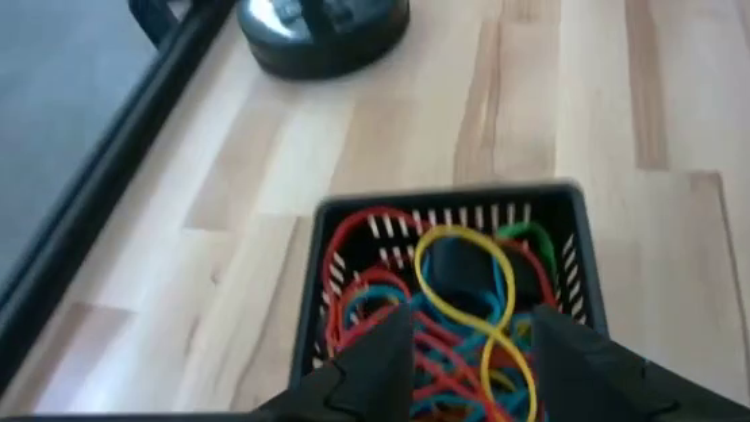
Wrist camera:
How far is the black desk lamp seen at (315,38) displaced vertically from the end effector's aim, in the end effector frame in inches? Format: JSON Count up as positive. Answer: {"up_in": 3.4}
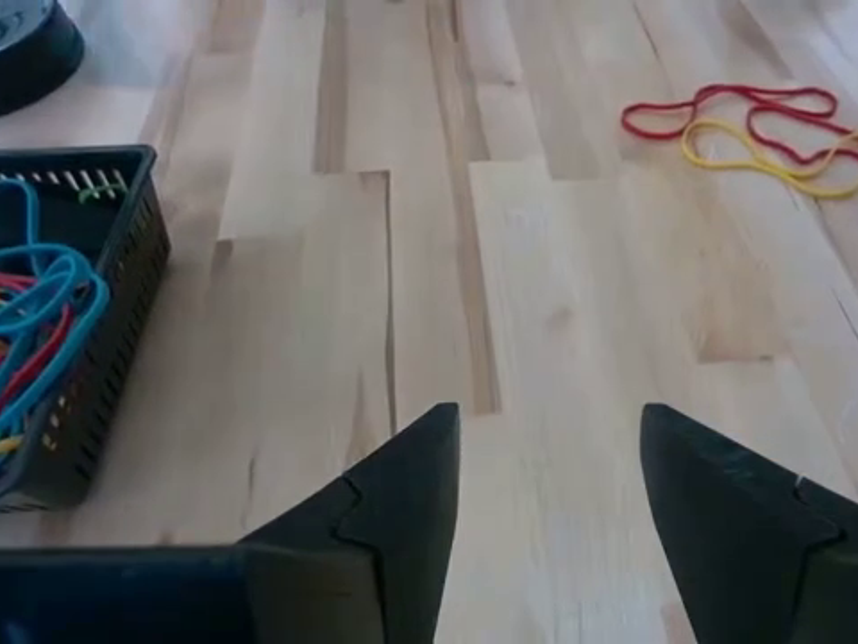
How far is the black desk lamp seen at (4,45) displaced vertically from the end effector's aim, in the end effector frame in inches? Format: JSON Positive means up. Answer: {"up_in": 3.8}
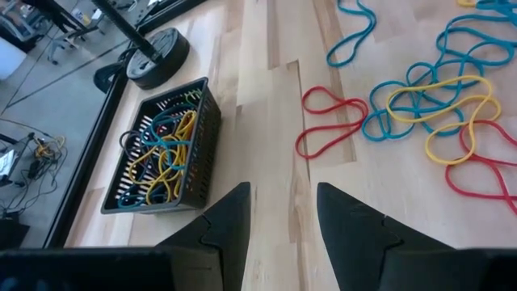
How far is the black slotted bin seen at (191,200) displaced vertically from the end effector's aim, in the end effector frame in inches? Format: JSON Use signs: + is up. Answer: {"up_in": -3.0}
